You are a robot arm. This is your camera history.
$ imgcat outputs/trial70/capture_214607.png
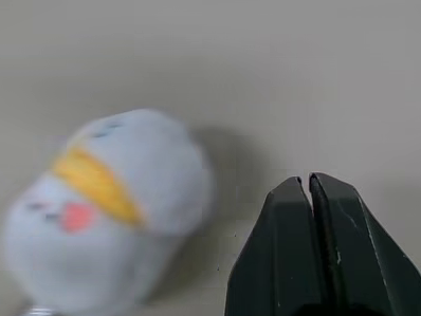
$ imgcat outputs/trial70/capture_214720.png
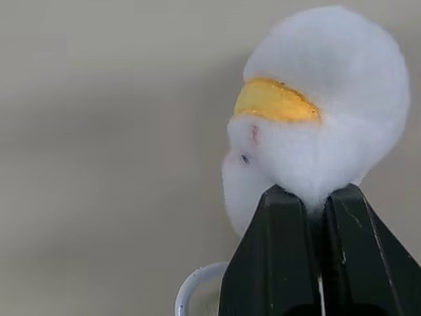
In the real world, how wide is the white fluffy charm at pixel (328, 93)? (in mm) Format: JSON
{"result_mm": 43}
